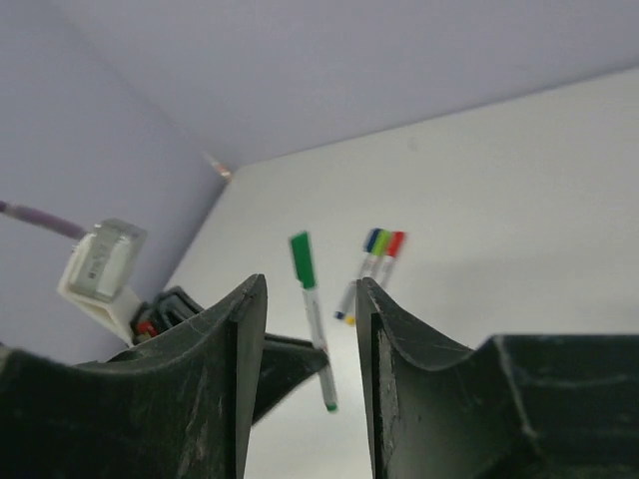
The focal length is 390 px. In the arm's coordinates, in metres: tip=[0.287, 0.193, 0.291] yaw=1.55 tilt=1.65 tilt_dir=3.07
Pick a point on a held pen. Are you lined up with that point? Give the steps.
Held pen: pixel (318, 329)
Spot straight below the gripper: (507, 464)
Gap right in the picture ≈ -0.078 m
Gap up in the picture ≈ 0.065 m
Picture right, in the arm's axes = (cos(yaw), sin(yaw)) = (cos(1.55), sin(1.55)) = (0.021, 1.000)
Picture up, in the arm's axes = (-sin(yaw), cos(yaw)) = (-1.000, 0.021)
Move = gap right × picture right + gap up × picture up = -0.078 × (0.021, 1.000) + 0.065 × (-1.000, 0.021) = (-0.067, -0.077) m
New position = tip + move = (0.287, 0.193) + (-0.067, -0.077) = (0.220, 0.116) m
Distance to move = √((-0.067)² + (-0.077)²) = 0.102 m
Lined up (within 0.02 m)? 0.102 ≥ 0.02, so no
